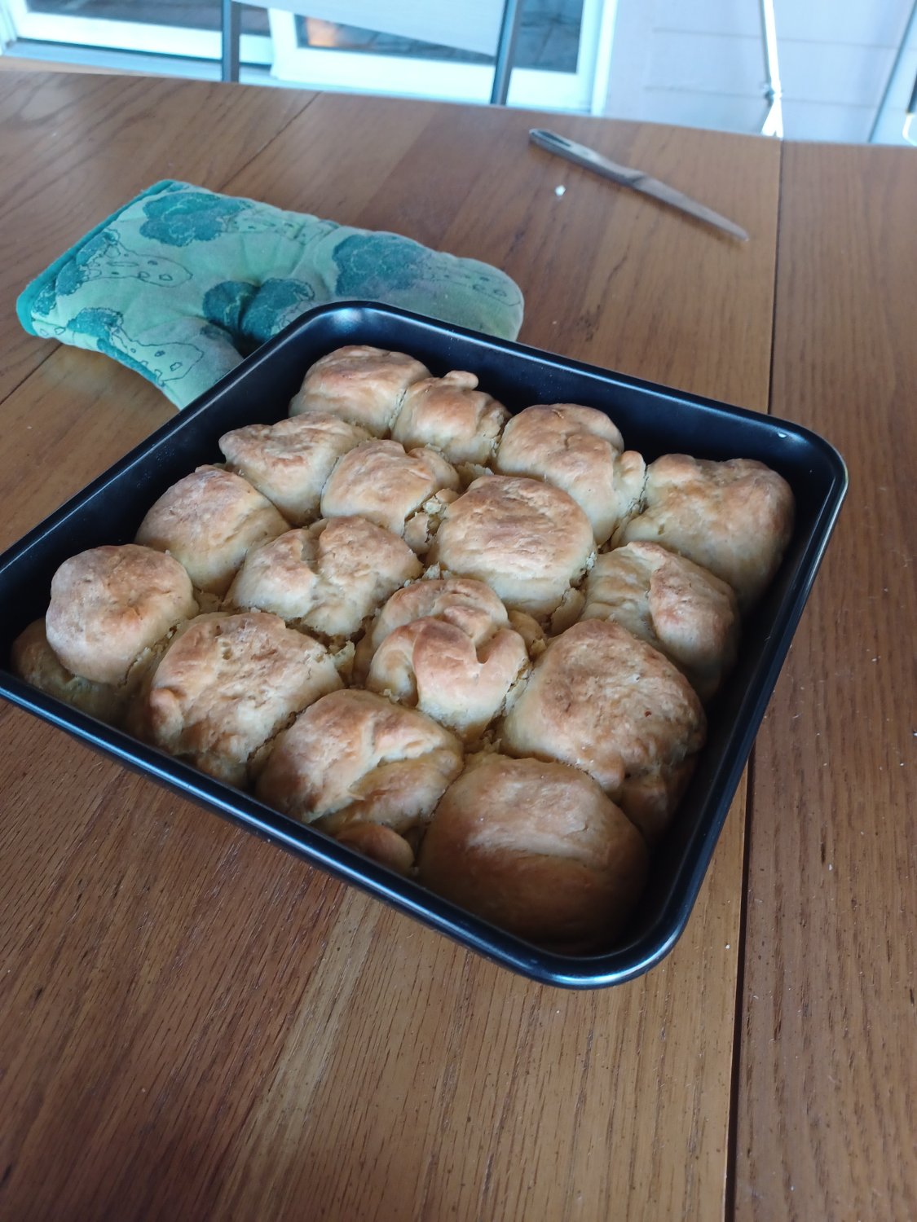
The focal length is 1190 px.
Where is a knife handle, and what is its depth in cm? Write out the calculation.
Position in the image: (584, 156)
Opposite edges: (530, 132), (638, 181)
Span in the image = √((638 - 530)² + (181 - 132)²) = 119 px
Actual span ≈ 8.2 cm
Distance = focal length × actual span / span in the image = 1190 × 8.2 / 119 = 82.0 cm
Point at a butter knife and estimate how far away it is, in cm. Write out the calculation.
Position in the image: (631, 178)
Opposite edges: (531, 129), (746, 235)
Span in the image = √((746 - 531)² + (235 - 129)²) = 240 px
Actual span ≈ 16.1 cm
Distance = focal length × actual span / span in the image = 1190 × 16.1 / 240 = 79.8 cm
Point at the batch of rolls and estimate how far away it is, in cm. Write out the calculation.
Position in the image: (435, 633)
Opposite edges: (56, 584), (729, 664)
Span in the image = √((729 - 56)² + (664 - 584)²) = 678 px
Actual span ≈ 26.8 cm
Distance = focal length × actual span / span in the image = 1190 × 26.8 / 678 = 47.0 cm
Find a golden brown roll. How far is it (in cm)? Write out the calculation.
Position in the image: (535, 852)
Opposite edges: (438, 806), (636, 901)
Span in the image = √((636 - 438)² + (901 - 806)²) = 220 px
Actual span ≈ 7.8 cm
Distance = focal length × actual span / span in the image = 1190 × 7.8 / 220 = 42.2 cm
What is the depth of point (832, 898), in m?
0.468
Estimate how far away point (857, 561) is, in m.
0.571
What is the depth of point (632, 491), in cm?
52.1
